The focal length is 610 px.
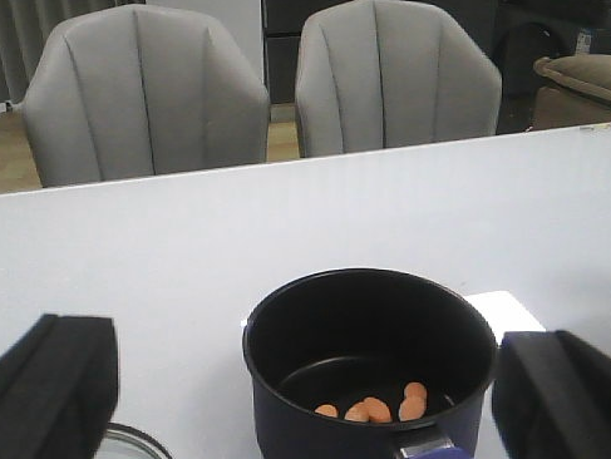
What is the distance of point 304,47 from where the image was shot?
1.34 metres

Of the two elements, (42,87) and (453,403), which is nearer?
(453,403)

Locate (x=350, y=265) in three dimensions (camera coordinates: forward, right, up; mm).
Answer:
(671, 49, -39)

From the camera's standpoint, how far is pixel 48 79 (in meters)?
1.22

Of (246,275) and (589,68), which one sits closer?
(246,275)

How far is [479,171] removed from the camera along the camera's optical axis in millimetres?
895

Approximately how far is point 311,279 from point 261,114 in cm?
86.1

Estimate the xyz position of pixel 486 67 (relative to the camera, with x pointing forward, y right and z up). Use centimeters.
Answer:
(136.1, 40.0, 36.0)

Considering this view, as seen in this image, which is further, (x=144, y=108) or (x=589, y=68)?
(x=589, y=68)

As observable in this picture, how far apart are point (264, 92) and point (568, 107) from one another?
3.275 feet

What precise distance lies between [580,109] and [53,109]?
1396mm

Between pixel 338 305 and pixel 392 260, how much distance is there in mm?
194

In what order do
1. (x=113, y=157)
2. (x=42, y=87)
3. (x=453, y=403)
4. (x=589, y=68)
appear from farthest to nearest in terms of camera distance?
(x=589, y=68), (x=113, y=157), (x=42, y=87), (x=453, y=403)

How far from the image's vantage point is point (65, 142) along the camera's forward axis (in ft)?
4.08

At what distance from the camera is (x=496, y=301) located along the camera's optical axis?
60.3 centimetres

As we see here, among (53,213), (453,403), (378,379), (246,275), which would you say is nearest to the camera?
(453,403)

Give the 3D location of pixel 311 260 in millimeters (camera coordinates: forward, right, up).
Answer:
(684, 7, -34)

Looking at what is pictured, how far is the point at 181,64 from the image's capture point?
52.27 inches

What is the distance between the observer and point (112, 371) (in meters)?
0.10

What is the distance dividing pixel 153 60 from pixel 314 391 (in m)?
1.03

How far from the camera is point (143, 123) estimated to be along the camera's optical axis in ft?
4.46

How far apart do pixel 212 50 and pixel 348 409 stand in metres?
1.01

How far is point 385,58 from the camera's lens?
1423 millimetres
